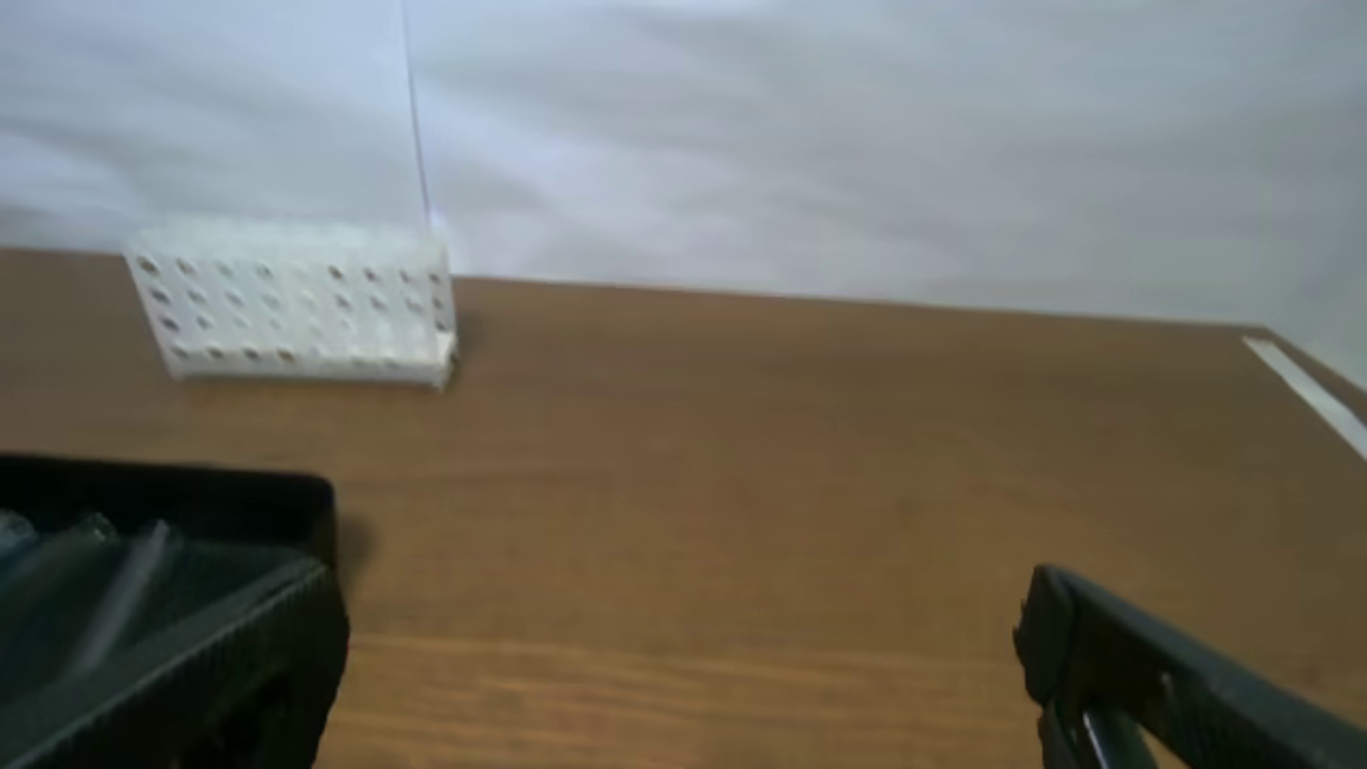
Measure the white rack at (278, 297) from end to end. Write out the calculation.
Real span ≈ 18.9 cm
Endpoints: (142, 295), (453, 308)
Apparent span = √((453 − 142)² + (308 − 295)²) = 311 px
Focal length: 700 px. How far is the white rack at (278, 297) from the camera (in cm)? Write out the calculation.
Depth = focal length × real span ÷ apparent span = 700 × 18.9 ÷ 311 = 42.5 cm
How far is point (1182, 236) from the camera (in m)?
0.611
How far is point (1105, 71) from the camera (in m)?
0.535
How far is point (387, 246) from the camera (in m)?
0.437
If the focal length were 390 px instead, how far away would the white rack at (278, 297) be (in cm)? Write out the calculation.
Depth = focal length × real span ÷ apparent span = 390 × 18.9 ÷ 311 = 23.7 cm
